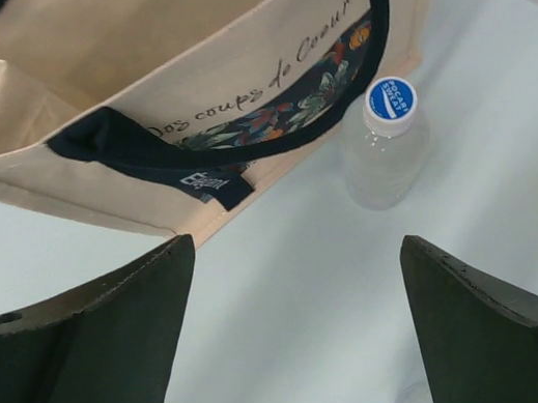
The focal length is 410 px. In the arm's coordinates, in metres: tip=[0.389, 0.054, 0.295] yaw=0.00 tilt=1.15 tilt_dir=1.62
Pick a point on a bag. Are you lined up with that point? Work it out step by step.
Bag: at (158, 123)
Spot straight below the gripper: (328, 279)
Gap right in the image: about -0.092 m
Gap up in the image: about 0.083 m
Image right, in the arm's axes = (cos(yaw), sin(yaw)) = (cos(0.00), sin(0.00)) = (1.000, 0.000)
Image up, in the arm's axes = (-sin(yaw), cos(yaw)) = (0.000, 1.000)
Move = gap right * image right + gap up * image up = -0.092 * (1.000, 0.000) + 0.083 * (0.000, 1.000) = (-0.092, 0.083) m
Goal = tip + move = (0.389, 0.054) + (-0.092, 0.083) = (0.297, 0.137) m
Length of the move = sqrt((-0.092)^2 + 0.083^2) = 0.124 m
Lined up (within 0.02 m)? 0.124 >= 0.02, so no
